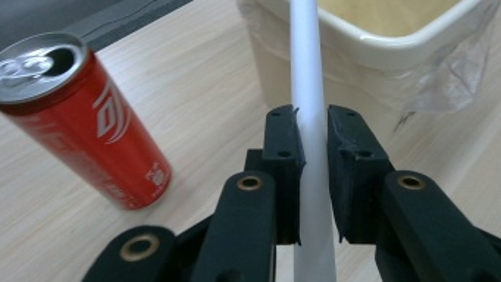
Find the true width of the red can at (47, 85). Tell me briefly.

Approximately 5.3 cm.

wondering how long the red can at (47, 85) is
Tell me briefly.

Best guess, 14.6 cm.

Now find how far the white tube at (315, 268) is from the red can at (47, 85). Tell me briefly.

About 16.2 cm, straight-line.

What's the camera depth reading for the red can at (47, 85)? Tell me briefly.

16.3 cm, roughly.

